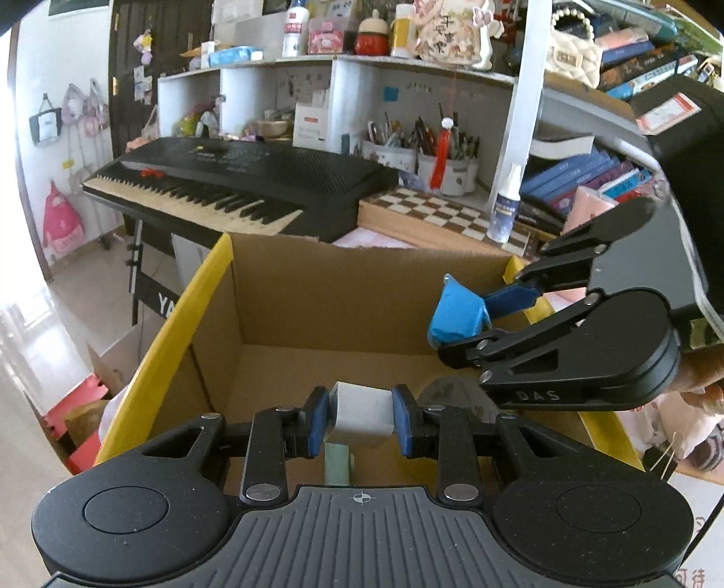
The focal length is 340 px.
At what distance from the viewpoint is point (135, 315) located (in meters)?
1.085

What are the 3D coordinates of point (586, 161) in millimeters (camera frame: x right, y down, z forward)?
(421, -285, 493)

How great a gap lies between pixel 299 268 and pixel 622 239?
224 mm

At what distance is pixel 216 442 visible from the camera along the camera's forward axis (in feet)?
0.260

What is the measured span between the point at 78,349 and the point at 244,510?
172.8cm

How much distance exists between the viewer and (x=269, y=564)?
41 millimetres

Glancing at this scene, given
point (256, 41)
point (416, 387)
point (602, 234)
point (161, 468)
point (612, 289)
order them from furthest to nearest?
1. point (256, 41)
2. point (416, 387)
3. point (602, 234)
4. point (612, 289)
5. point (161, 468)

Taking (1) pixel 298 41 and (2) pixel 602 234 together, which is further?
(1) pixel 298 41

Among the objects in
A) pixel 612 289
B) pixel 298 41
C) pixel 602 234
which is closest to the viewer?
pixel 612 289

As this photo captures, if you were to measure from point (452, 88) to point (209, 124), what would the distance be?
751 mm

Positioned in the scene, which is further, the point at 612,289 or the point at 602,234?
the point at 602,234

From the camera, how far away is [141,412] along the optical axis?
12.2 centimetres

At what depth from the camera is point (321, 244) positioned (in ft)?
0.829

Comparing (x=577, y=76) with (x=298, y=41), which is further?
(x=298, y=41)

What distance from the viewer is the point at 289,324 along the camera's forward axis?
11.76 inches

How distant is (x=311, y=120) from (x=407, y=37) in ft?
1.105

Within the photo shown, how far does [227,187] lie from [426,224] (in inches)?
15.84

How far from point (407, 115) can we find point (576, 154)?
49.4 centimetres

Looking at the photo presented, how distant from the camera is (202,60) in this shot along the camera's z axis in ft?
2.484

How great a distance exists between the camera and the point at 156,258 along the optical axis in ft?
5.509

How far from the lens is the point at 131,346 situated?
41.33 inches

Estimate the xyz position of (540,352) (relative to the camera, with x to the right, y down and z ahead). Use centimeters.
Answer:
(6.9, 1.6, 11.9)

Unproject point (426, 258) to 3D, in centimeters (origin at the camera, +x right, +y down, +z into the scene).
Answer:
(4.9, -4.2, 25.9)
